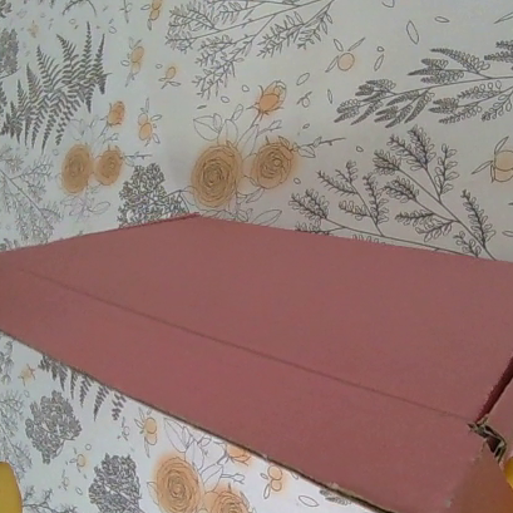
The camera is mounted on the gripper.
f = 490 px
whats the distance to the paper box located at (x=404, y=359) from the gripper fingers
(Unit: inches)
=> 1.7
